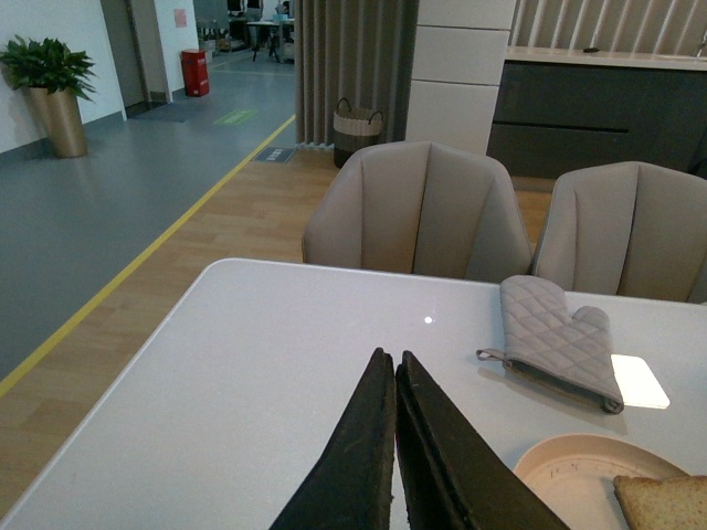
Is it more than 19 inches from the camera to pixel x=323, y=369? Format: JSON
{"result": true}
Find a plate. Give the pixel, then the depth in inches. Format: JSON
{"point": [569, 476], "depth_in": 17.8}
Does this frame include the bread? Format: JSON
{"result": true}
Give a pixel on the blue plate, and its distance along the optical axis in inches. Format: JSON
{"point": null, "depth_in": null}
